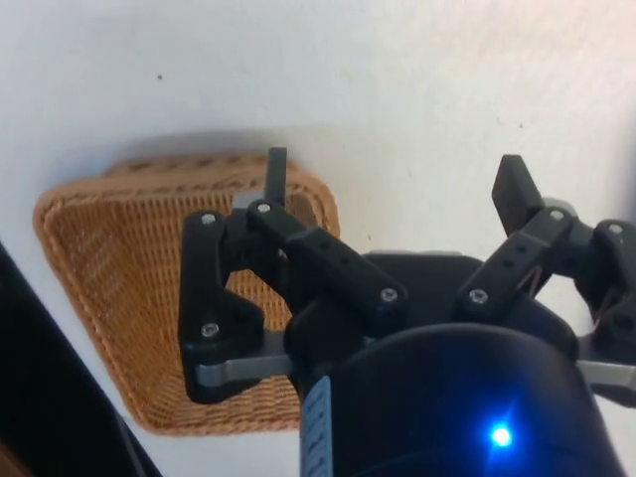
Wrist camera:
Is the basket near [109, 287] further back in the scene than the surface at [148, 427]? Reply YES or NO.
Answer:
NO
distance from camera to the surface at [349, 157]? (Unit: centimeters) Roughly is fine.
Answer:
The surface at [349, 157] has a depth from the camera of 44 centimeters.
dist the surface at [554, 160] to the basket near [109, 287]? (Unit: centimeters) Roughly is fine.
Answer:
Between the surface at [554, 160] and the basket near [109, 287], the distance is 35 centimeters.
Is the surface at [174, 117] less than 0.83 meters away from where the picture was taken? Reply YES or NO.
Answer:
YES
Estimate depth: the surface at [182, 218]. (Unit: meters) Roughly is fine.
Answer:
Along the camera's viewing axis, the surface at [182, 218] is 0.47 meters out.
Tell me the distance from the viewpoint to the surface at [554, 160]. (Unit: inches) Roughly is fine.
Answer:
The surface at [554, 160] lies at roughly 18 inches from the camera.
